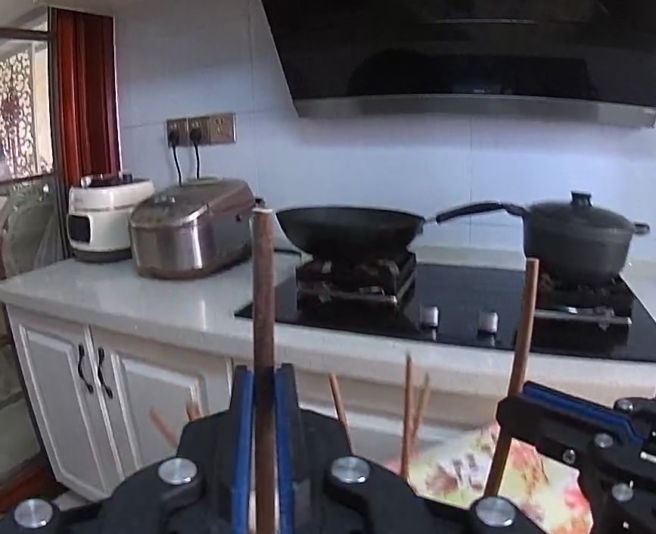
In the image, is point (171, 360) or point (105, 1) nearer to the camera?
point (171, 360)

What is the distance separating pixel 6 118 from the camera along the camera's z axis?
3.871ft

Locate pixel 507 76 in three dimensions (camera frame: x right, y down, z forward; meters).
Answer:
(0.403, -0.410, 0.912)

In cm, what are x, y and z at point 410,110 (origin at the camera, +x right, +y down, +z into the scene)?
(20.9, -37.8, 109.2)

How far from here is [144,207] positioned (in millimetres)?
1070

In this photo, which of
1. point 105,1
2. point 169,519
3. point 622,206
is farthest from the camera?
point 105,1

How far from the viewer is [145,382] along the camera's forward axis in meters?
0.914

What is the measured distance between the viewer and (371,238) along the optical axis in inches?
33.69

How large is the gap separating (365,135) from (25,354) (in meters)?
1.115

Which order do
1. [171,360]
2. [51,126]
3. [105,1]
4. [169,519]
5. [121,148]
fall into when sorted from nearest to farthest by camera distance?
1. [169,519]
2. [171,360]
3. [105,1]
4. [51,126]
5. [121,148]

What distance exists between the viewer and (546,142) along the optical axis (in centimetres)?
104.9

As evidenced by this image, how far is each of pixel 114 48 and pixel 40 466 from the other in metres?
1.527

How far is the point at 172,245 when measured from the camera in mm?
1046

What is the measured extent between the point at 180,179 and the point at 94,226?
0.347m

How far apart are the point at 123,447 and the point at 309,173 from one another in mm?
879

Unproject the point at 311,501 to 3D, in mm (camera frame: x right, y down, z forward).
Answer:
(-2, 42, 76)

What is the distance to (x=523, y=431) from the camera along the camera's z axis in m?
0.161

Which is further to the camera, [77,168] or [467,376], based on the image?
[77,168]

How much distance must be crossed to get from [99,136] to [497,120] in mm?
1281

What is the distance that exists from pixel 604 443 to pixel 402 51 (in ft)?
3.221

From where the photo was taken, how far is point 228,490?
7.6cm

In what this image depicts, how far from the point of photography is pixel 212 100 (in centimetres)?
133.0
